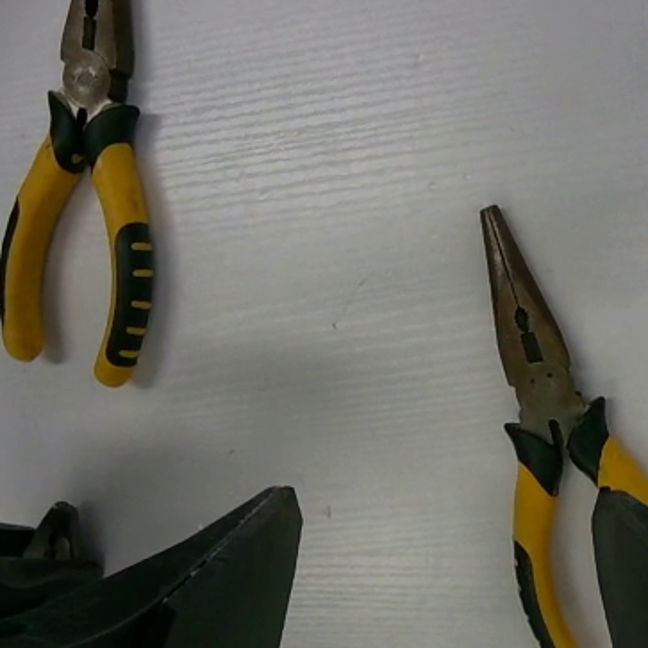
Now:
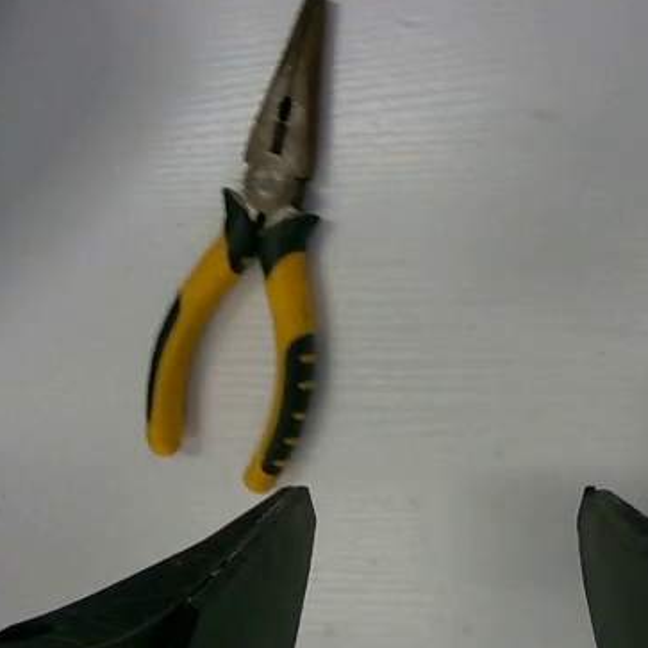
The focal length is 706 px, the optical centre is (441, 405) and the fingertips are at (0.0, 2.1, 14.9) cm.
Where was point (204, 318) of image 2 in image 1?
[45, 223]
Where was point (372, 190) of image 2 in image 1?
[188, 79]
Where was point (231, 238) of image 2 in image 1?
[57, 136]
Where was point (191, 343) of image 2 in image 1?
[36, 249]
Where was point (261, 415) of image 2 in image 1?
[105, 308]
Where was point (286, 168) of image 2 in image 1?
[99, 62]
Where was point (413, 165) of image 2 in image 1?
[224, 50]
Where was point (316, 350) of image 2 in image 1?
[151, 240]
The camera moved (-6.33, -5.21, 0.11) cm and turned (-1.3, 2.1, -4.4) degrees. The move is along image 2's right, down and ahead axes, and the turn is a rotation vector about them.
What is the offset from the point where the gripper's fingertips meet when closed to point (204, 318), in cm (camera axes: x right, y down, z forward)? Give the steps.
In image 1: (45, 223)
Lens distortion: small
Without the rotation = (45, 223) rotated by (1.3, -2.1, 4.4) degrees = (24, 170)
Disparity in x = 24 - 204 = -180 px
Pixels from centre = 24 - 441 = -417 px
Depth = (focal length * move right - pixels from centre * move ahead) / disparity = (706 * (-6.33) - (-417) * 0.11) / (-180) = (-4468.98 - (-45.87)) / (-180) = -4423.11 / (-180) = 24.6 cm
Right of the camera = (x - centre x) * depth / focal length = (204 - 441) * 24.6 / 706 = -8.3 cm
Down from the camera = (y - centre y) * depth / focal length = (318 - 405) * 24.6 / 706 = -3.0 cm
Offset = (right, down, depth) - fingertips = (-8.3, -3.0, 24.6) - (0.0, 2.1, 14.9) = (-8.3, -5.1, 9.7) cm
Would the fingertips close on that exact spot? no
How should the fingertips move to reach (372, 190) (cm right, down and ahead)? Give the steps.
In image 1: (188, 79)
Lens distortion: small
Without the rotation = (188, 79) rotated by (1.3, -2.1, 4.4) degrees = (183, 35)
Disparity in x = 183 - 372 = -189 px
Pixels from centre = 183 - 441 = -258 px
Depth = (focal length * move right - pixels from centre * move ahead) / disparity = (706 * (-6.33) - (-258) * 0.11) / (-189) = (-4468.98 - (-28.38)) / (-189) = -4440.6 / (-189) = 23.5 cm
Right of the camera = (x - centre x) * depth / focal length = (372 - 441) * 23.5 / 706 = -2.3 cm
Down from the camera = (y - centre y) * depth / focal length = (190 - 405) * 23.5 / 706 = -7.2 cm
Offset = (right, down, depth) - fingertips = (-2.3, -7.2, 23.5) - (0.0, 2.1, 14.9) = (-2.3, -9.3, 8.6) cm
Would the fingertips close on that exact spot? no
